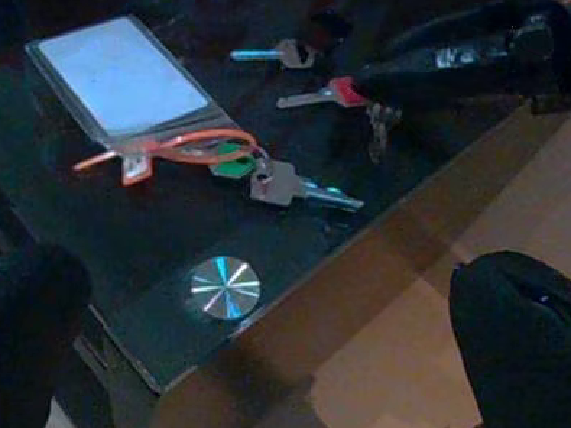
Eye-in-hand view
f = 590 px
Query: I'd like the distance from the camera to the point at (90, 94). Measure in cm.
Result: Approximately 29.0 cm
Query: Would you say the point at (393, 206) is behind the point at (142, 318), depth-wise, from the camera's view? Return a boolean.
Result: True
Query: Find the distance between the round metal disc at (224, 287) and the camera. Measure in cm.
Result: Approximately 25.9 cm
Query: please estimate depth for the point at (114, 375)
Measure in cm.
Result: Approximately 26.6 cm
